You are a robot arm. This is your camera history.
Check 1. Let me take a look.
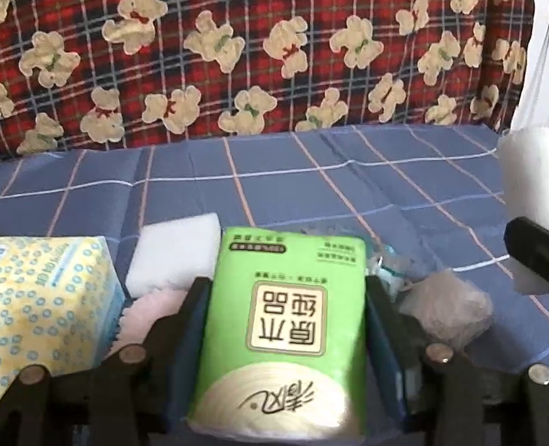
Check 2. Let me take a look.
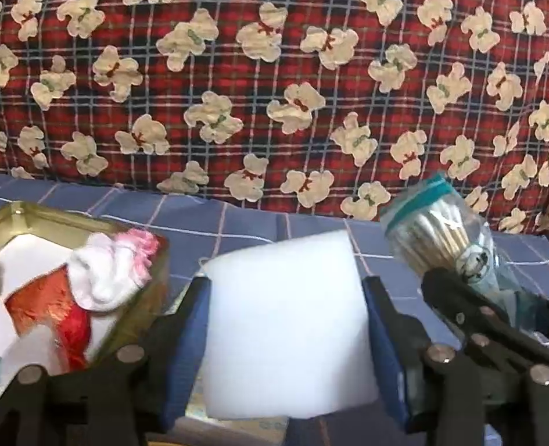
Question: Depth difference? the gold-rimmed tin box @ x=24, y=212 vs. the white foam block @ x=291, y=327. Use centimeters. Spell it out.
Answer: twenty-one centimetres

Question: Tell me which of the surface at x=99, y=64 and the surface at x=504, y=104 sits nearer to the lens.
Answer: the surface at x=99, y=64

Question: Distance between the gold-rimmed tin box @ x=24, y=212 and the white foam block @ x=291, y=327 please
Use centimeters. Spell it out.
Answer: thirty-five centimetres

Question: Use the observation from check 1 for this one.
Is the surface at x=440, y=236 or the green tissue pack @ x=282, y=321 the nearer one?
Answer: the green tissue pack @ x=282, y=321

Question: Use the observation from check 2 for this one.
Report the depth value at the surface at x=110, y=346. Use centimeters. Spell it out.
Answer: nineteen centimetres

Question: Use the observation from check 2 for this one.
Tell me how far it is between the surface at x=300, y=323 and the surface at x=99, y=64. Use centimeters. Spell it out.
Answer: forty-five centimetres

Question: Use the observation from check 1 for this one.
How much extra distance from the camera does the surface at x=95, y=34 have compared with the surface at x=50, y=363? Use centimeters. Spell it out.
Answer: twenty-one centimetres

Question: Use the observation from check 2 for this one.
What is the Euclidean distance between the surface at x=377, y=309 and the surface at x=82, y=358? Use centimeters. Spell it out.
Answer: twenty centimetres

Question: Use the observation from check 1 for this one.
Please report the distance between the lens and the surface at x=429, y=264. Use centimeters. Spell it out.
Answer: twenty-five centimetres

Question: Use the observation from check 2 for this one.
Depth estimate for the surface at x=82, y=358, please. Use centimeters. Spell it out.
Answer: twenty centimetres

